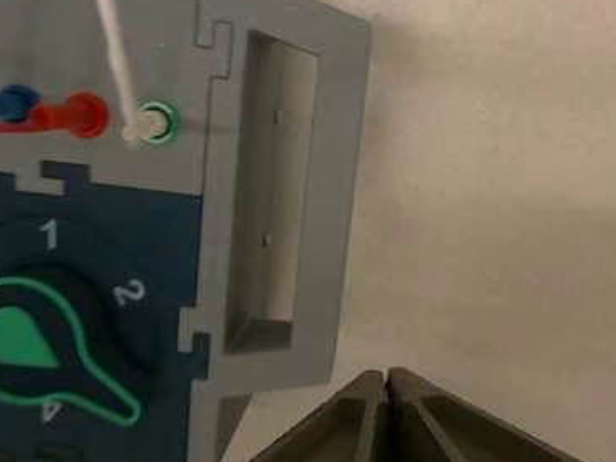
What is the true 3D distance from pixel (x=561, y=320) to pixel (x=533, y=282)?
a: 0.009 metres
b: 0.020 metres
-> b
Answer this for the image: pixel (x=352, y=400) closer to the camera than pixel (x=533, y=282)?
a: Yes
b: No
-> a
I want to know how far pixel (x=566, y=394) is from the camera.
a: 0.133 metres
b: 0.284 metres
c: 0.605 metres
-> b
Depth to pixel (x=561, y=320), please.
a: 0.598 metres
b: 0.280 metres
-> b
